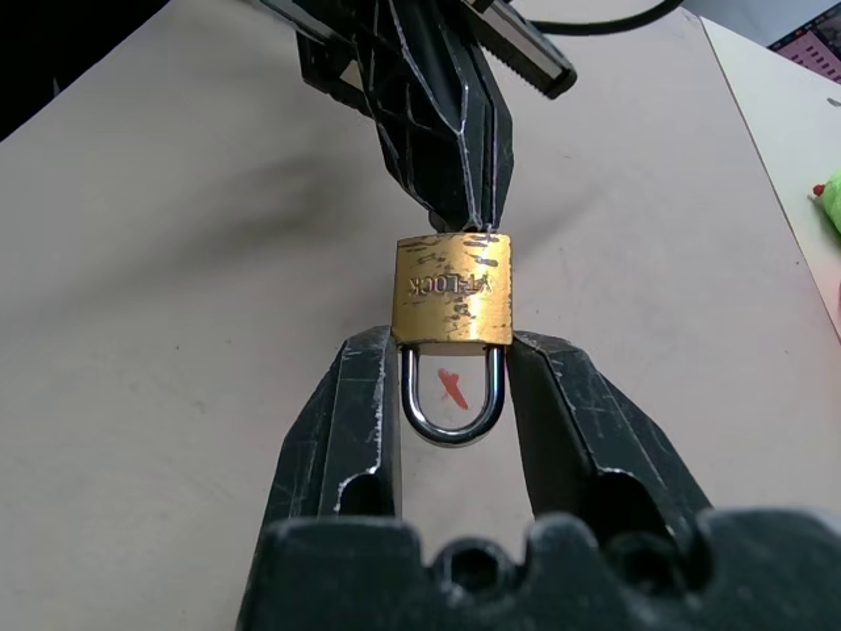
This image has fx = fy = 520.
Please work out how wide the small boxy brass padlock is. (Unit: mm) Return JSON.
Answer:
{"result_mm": 23}
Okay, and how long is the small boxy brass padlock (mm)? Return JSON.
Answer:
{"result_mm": 43}
